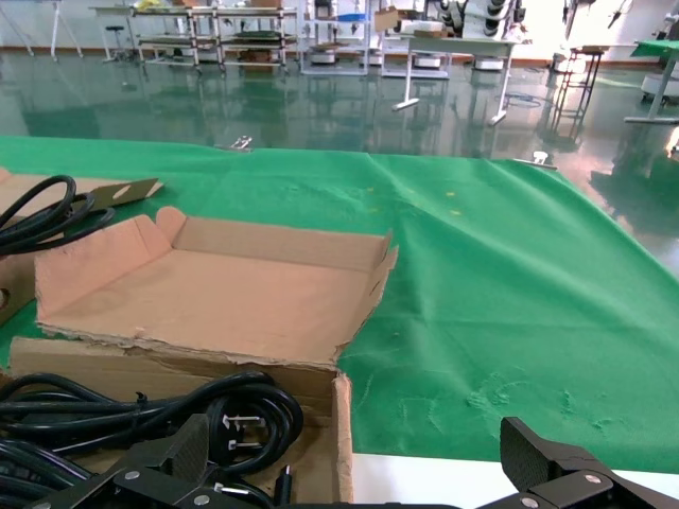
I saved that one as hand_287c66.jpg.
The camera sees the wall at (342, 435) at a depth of 221 millimetres.
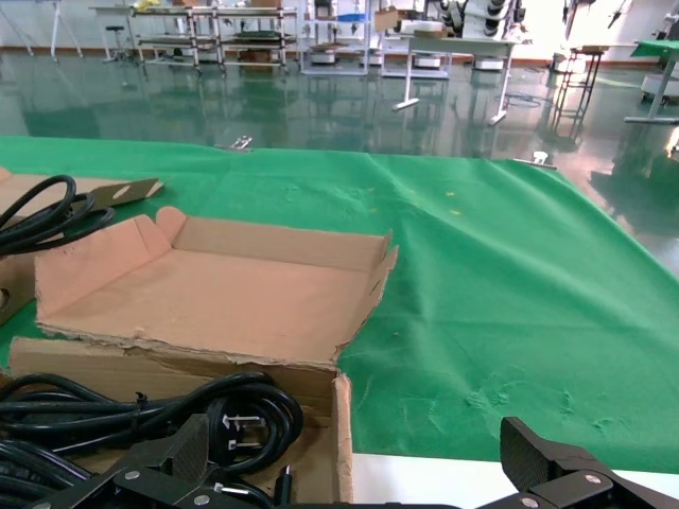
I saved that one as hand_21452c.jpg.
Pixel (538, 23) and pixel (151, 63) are 4586 millimetres apart.
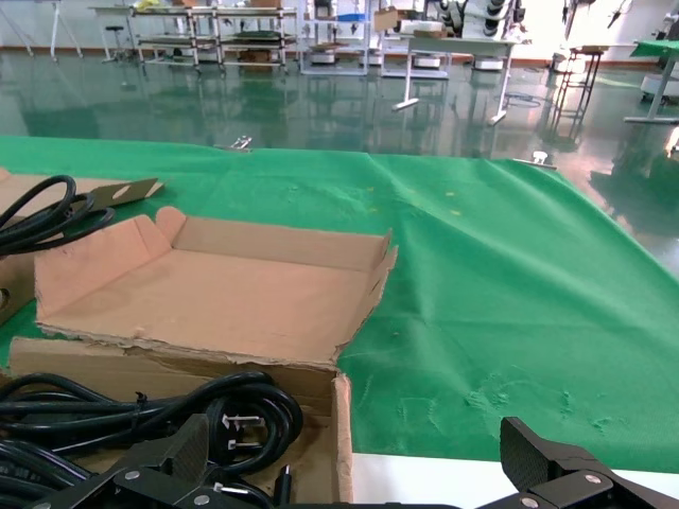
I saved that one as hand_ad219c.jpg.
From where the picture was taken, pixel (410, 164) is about 674 millimetres away.
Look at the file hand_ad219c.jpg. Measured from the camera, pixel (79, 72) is 4836 millimetres away.
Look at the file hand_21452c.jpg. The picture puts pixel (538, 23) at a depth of 3855 millimetres.
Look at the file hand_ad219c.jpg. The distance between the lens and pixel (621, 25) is 4337 millimetres.
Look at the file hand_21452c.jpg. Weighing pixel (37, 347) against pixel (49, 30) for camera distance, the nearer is pixel (37, 347).
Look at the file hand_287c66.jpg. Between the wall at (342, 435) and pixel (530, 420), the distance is 138 millimetres.
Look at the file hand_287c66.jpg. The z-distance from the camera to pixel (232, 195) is 575 millimetres.
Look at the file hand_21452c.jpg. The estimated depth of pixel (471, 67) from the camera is 5045 millimetres.
